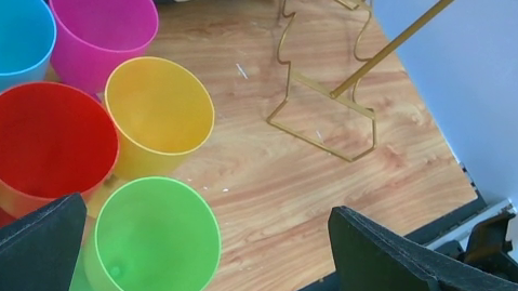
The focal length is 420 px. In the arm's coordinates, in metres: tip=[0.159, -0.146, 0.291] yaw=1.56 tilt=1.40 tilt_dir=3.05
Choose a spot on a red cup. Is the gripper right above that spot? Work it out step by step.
Red cup: pixel (45, 136)
Where the gripper would land: (115, 282)
Gap right in the image ≈ -0.057 m
Gap up in the image ≈ 0.108 m
Image right, in the arm's axes = (cos(yaw), sin(yaw)) = (cos(1.56), sin(1.56)) = (0.011, 1.000)
Image up, in the arm's axes = (-sin(yaw), cos(yaw)) = (-1.000, 0.011)
Move = gap right × image right + gap up × image up = -0.057 × (0.011, 1.000) + 0.108 × (-1.000, 0.011) = (-0.109, -0.056) m
Target = tip + move = (0.159, -0.146) + (-0.109, -0.056) = (0.050, -0.202) m
Length of the move = √((-0.109)² + (-0.056)²) = 0.123 m
Lined up (within 0.02 m)? 0.123 ≥ 0.02, so no
